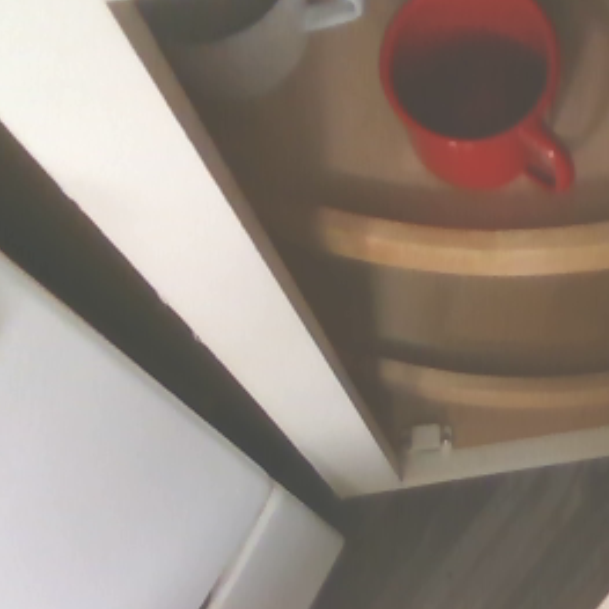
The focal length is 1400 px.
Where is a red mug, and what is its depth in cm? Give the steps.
Position in the image: (473, 79)
Edges: (388, 98), (555, 77)
Size in the image = √((555 - 388)² + (98 - 77)²) = 168 px
Actual size ≈ 8.7 cm
Depth = focal length · actual size / size in the image = 1400 · 8.7 / 168 = 72.5 cm
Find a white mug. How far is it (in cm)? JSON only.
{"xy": [267, 17], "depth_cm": 70.5}
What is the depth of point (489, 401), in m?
1.028
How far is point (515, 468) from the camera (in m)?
1.087
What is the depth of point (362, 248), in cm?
73.8
